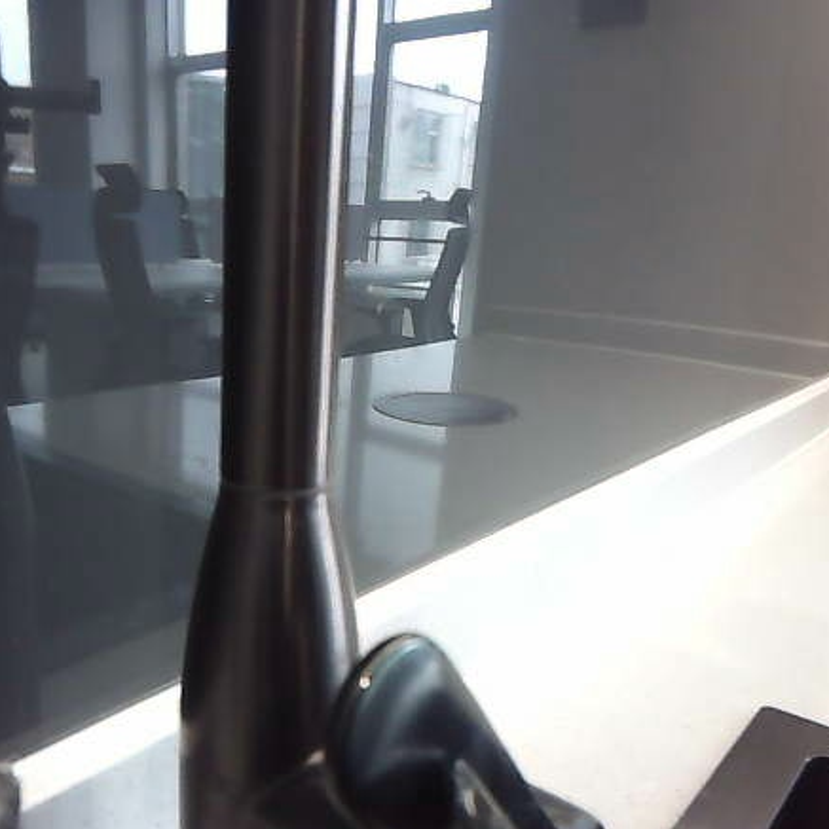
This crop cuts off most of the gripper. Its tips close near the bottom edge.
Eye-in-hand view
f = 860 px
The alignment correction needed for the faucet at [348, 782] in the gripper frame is 1.3 cm to the right and 0.0 cm up.
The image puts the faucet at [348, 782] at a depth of 9.7 cm.
